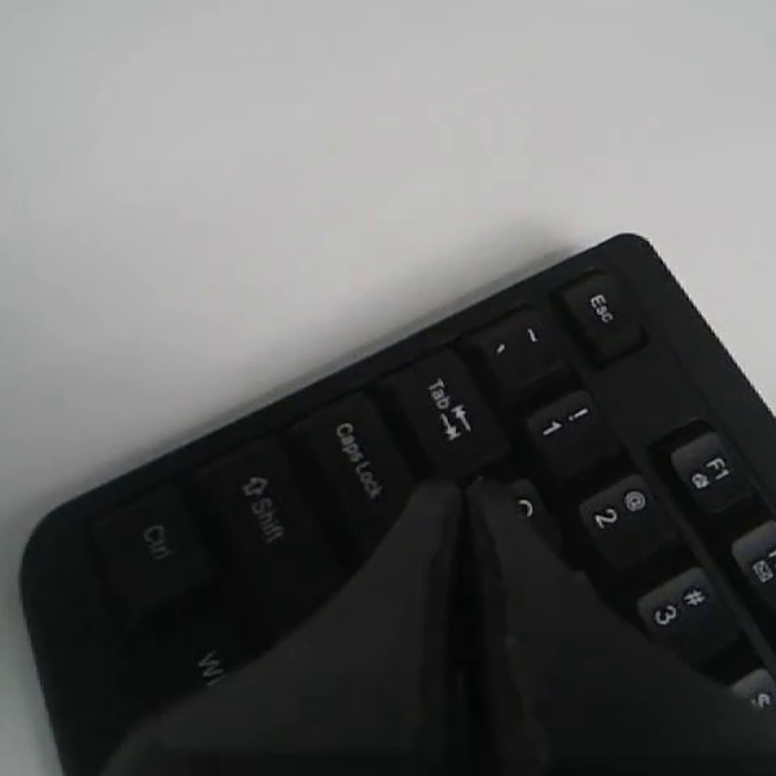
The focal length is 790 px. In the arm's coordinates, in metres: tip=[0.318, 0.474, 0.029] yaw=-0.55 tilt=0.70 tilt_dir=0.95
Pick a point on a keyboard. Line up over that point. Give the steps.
Keyboard: at (653, 309)
Going straight down, the gripper lands at: (441, 595)
Offset right in the image ~ 0.041 m
Offset up in the image ~ 0.057 m
Image right, in the arm's axes = (cos(yaw), sin(yaw)) = (cos(-0.55), sin(-0.55)) = (0.853, -0.523)
Image up, in the arm's axes = (-sin(yaw), cos(yaw)) = (0.523, 0.853)
Move = offset right * image right + offset up * image up = 0.041 * (0.853, -0.523) + 0.057 * (0.523, 0.853) = (0.065, 0.027) m
Goal = tip + move = (0.318, 0.474) + (0.065, 0.027) = (0.383, 0.501) m
Distance to move = sqrt(0.065**2 + 0.027**2) = 0.070 m
Lined up before the move (within 0.02 m)? 0.070 >= 0.02, so no
